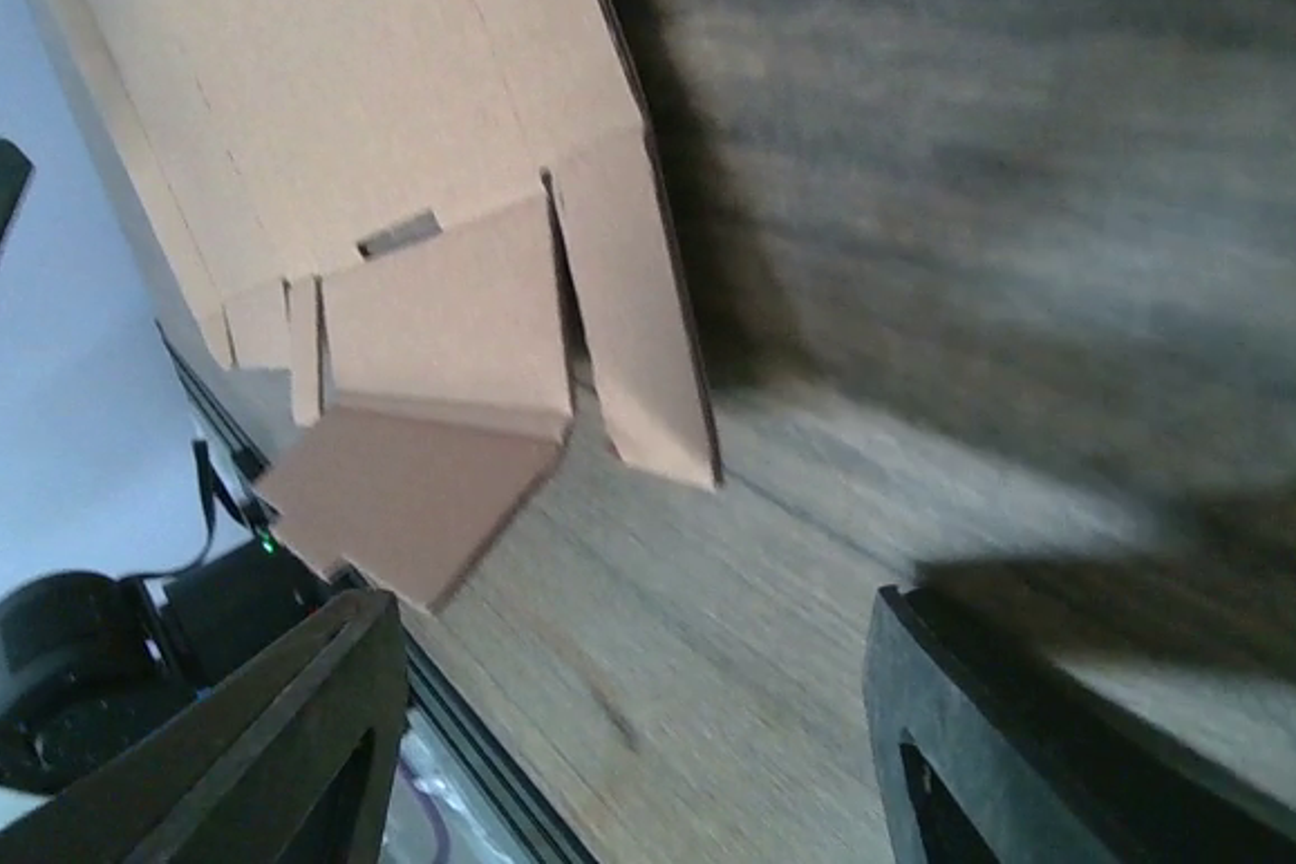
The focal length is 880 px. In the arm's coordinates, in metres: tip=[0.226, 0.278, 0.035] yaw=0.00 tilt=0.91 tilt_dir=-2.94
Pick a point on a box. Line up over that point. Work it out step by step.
Box: at (321, 7)
Spot straight below the gripper: (793, 535)
Error right in the image ≈ -0.117 m
Error up in the image ≈ 0.042 m
Image right, in the arm's axes = (cos(yaw), sin(yaw)) = (cos(0.00), sin(0.00)) = (1.000, 0.000)
Image up, in the arm's axes = (-sin(yaw), cos(yaw)) = (0.000, 1.000)
Move = error right · image right + error up · image up = -0.117 · (1.000, 0.000) + 0.042 · (0.000, 1.000) = (-0.117, 0.042) m
Target = tip + move = (0.226, 0.278) + (-0.117, 0.042) = (0.109, 0.320) m
Length of the move = √((-0.117)² + 0.042²) = 0.124 m
Lined up before the move (within 0.02 m)? 0.124 ≥ 0.02, so no
